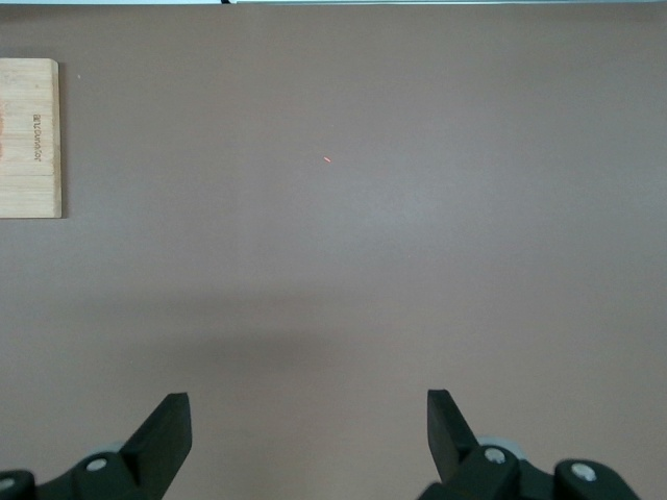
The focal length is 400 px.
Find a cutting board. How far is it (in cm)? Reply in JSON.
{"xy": [28, 80], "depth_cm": 60.2}
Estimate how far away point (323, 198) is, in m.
0.626
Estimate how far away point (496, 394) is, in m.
0.635
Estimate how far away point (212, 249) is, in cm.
62.8
